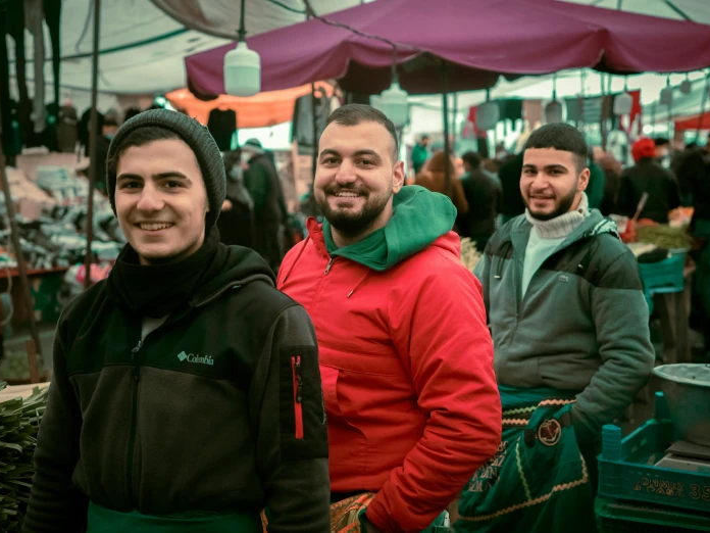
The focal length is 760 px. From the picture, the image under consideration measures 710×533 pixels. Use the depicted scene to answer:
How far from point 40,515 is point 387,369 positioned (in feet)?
3.02

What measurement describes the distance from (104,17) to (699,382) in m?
7.88

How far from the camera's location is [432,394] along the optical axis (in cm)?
200

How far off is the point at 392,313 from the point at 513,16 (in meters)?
4.35

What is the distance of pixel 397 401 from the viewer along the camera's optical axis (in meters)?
2.10

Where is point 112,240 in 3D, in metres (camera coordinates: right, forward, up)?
(-3.20, 10.02, 0.34)

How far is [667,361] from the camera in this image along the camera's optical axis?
7.05m

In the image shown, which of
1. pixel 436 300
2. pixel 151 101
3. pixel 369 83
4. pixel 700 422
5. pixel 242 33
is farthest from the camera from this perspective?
pixel 151 101

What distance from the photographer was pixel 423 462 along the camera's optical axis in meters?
1.94

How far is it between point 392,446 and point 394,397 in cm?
13

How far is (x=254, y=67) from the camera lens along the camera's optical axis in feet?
16.6

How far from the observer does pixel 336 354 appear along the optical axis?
2098mm

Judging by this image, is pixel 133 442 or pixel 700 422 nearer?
pixel 133 442

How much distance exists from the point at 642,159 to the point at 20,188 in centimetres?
802

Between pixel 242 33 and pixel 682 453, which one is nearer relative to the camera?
pixel 682 453

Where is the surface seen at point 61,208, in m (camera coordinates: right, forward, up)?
(-4.01, 10.39, 0.79)

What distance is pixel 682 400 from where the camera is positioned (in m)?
2.96

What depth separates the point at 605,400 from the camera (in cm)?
290

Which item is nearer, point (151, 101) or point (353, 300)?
point (353, 300)

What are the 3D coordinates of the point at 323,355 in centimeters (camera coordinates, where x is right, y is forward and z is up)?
(-9, 212, -25)

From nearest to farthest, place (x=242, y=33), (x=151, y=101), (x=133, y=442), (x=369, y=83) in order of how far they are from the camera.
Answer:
(x=133, y=442) < (x=242, y=33) < (x=369, y=83) < (x=151, y=101)

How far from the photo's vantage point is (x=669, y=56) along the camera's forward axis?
5.84m

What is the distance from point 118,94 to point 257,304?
11.3m
